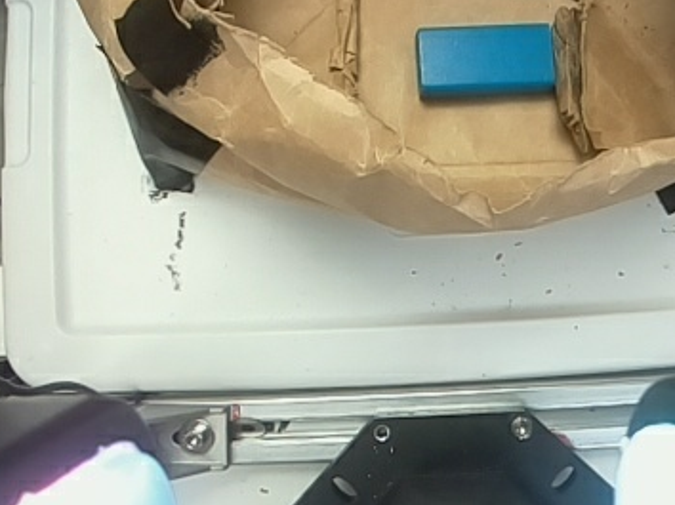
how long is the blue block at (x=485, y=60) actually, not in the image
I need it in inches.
2.4

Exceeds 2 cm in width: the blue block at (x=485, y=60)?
yes

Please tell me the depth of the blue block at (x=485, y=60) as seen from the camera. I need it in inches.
11.2

